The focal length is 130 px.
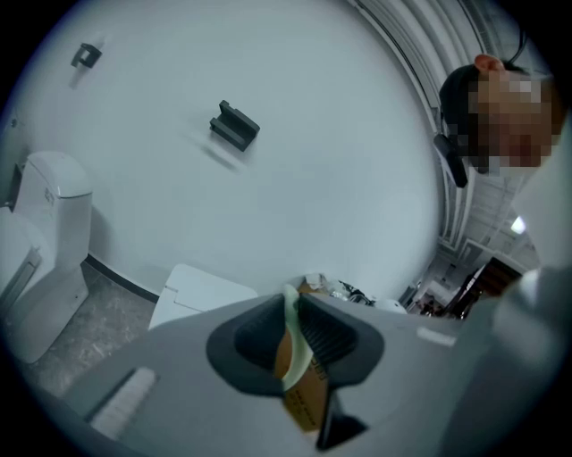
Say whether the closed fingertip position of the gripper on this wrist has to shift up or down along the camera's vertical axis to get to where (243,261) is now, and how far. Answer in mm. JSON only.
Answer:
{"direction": "down", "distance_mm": 126}

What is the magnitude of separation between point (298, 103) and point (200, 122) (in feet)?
1.383

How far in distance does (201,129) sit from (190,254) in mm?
562

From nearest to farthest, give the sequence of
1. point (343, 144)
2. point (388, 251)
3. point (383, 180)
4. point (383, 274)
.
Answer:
1. point (343, 144)
2. point (383, 180)
3. point (388, 251)
4. point (383, 274)

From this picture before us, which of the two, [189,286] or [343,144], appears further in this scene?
[343,144]

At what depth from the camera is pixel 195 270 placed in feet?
1.586

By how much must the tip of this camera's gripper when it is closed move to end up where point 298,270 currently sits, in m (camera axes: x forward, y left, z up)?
(0.711, -0.061, -0.212)

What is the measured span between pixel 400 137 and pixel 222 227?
1350 millimetres

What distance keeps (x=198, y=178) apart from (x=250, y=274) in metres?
0.551

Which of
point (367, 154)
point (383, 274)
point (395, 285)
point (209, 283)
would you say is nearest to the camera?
point (209, 283)

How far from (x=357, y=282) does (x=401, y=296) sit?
2505 millimetres

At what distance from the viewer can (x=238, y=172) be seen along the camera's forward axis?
52.0 centimetres

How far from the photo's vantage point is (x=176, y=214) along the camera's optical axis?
48.6 centimetres

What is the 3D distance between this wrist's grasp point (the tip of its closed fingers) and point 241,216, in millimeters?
539

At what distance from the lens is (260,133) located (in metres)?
0.486

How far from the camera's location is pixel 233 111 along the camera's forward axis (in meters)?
0.355

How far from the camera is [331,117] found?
53.8cm

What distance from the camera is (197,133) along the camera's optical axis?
1.334ft

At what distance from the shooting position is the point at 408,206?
1038 mm

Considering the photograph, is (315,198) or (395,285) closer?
(315,198)

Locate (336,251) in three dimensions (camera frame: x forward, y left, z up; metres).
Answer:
(0.870, -0.327, -0.158)

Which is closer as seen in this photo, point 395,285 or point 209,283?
point 209,283

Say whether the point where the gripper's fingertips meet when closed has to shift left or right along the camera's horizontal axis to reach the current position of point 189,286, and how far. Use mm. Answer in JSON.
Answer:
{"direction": "left", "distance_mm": 372}

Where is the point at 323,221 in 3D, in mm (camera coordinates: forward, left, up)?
(747, -204, 35)

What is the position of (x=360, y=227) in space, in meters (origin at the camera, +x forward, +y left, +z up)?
(0.868, -0.504, 0.006)

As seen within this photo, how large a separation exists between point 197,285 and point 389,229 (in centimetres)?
137.5

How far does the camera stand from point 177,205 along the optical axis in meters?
0.476
